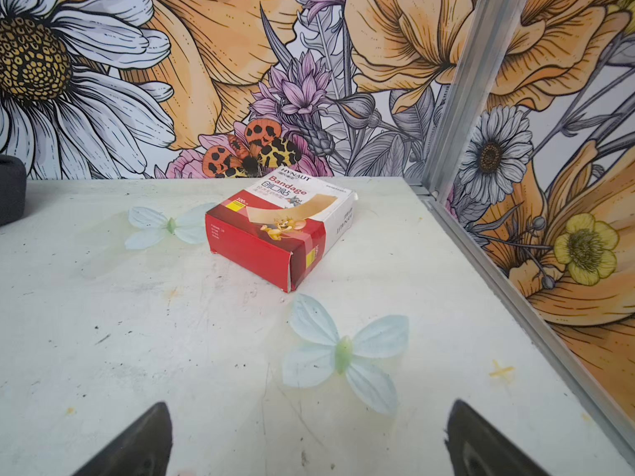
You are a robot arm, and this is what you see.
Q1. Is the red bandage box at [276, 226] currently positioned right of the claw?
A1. no

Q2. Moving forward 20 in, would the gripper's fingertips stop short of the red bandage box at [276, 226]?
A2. no

